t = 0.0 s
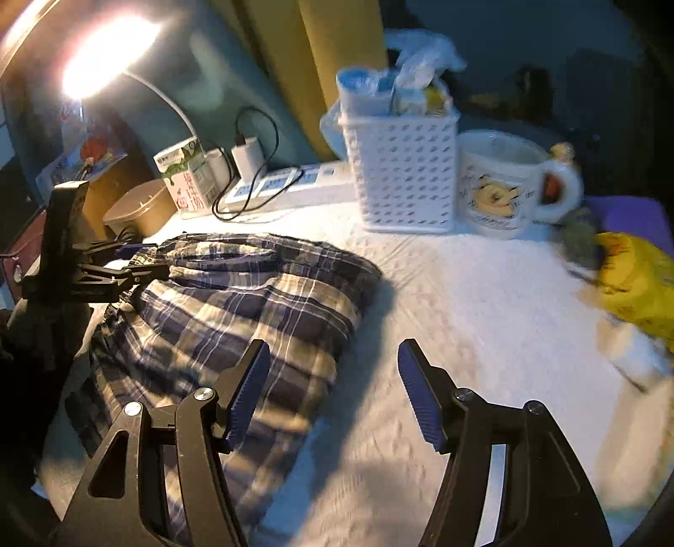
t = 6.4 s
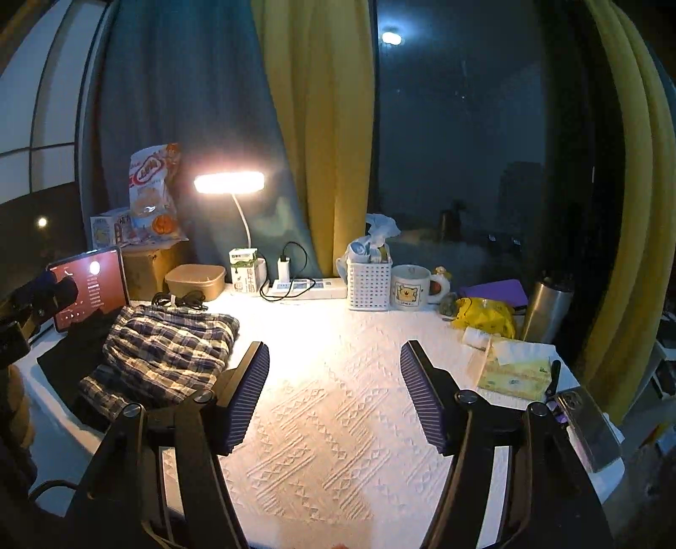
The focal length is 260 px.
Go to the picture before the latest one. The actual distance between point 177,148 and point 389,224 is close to 11.7 inches.
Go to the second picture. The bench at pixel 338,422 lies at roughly 12.3 inches from the camera.
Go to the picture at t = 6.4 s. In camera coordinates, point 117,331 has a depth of 14.0 inches.
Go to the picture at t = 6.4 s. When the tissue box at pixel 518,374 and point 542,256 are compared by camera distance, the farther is point 542,256.
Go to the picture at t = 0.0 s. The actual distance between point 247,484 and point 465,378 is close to 5.7 inches.
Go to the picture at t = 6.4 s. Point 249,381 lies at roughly 3.5 inches from the camera.
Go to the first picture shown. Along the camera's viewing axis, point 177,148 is 11.0 inches out.
